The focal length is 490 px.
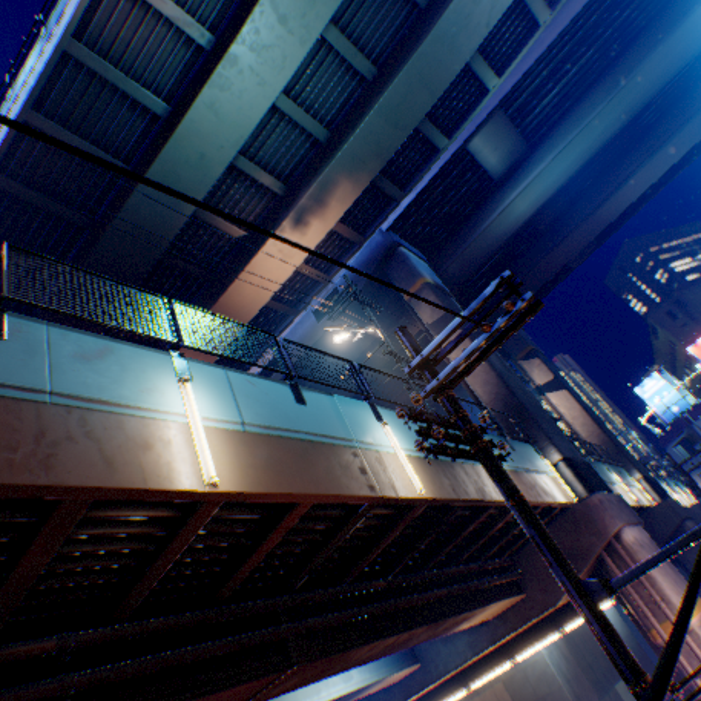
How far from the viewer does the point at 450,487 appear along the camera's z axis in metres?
11.5

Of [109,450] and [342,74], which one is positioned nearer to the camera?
[109,450]

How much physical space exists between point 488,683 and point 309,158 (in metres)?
29.0

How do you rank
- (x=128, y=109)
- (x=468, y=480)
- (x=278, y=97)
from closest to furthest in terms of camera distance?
(x=468, y=480) < (x=128, y=109) < (x=278, y=97)

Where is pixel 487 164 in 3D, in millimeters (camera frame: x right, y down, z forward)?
(7407, -10006, 26102)

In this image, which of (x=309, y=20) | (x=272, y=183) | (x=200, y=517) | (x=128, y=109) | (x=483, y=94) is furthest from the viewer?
(x=483, y=94)

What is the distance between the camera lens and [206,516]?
7.00m

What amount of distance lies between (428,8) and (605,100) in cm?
1238

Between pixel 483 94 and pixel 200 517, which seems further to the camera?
pixel 483 94

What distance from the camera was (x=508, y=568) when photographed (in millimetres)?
18122

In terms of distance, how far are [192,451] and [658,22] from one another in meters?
30.1

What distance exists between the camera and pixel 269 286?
74.5ft

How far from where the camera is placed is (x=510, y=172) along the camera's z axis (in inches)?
1064

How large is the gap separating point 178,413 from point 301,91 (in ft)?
51.5

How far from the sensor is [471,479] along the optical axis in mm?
12630

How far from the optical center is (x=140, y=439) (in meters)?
6.41

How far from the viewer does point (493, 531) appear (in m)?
14.9

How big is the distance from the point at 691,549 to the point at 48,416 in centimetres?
3142

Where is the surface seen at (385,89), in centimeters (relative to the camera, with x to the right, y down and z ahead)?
(136, -978, 1832)

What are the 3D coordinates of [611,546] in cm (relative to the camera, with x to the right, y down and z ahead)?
(899, 675, 1653)

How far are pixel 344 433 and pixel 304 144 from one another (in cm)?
1456

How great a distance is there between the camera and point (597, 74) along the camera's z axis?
82.1ft
